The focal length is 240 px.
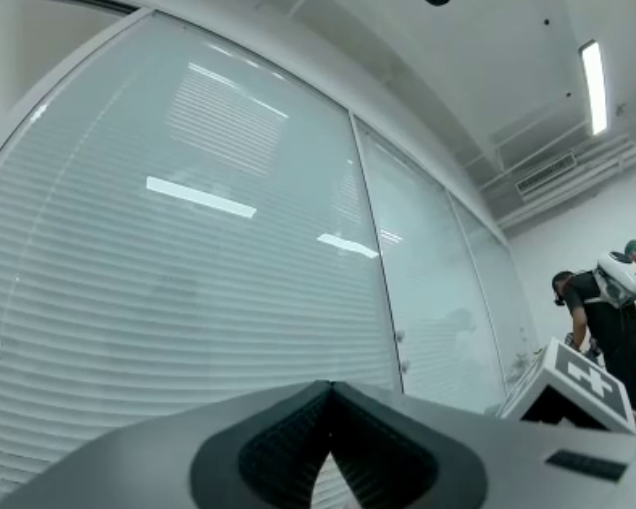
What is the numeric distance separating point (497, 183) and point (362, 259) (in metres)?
3.782

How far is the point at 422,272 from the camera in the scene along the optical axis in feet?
3.239

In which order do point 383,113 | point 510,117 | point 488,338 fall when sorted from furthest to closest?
point 510,117 → point 383,113 → point 488,338

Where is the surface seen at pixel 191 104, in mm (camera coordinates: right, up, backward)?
(-373, 443, -617)

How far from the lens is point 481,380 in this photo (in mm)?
972

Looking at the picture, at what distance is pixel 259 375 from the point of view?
448mm

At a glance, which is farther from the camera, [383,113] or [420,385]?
[383,113]

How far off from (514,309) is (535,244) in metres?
1.858

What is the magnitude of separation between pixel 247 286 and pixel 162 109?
540 mm

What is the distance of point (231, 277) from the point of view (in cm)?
50.2

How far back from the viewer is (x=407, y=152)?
1.560 meters

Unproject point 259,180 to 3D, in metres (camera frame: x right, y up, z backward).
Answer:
(-0.164, 0.207, -0.658)

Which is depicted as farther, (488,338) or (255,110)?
(488,338)

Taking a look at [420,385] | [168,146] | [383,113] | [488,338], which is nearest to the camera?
[168,146]

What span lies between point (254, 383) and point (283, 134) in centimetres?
76.6

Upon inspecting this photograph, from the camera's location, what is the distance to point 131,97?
505 millimetres

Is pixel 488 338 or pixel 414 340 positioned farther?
pixel 488 338

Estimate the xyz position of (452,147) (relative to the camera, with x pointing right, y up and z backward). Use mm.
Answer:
(1766, 1440, -2844)

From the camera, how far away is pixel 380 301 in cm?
74.2

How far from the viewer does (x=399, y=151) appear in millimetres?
1501

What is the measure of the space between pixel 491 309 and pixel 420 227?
2.990 feet

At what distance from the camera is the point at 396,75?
2083 mm

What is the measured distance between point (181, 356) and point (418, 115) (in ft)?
10.167
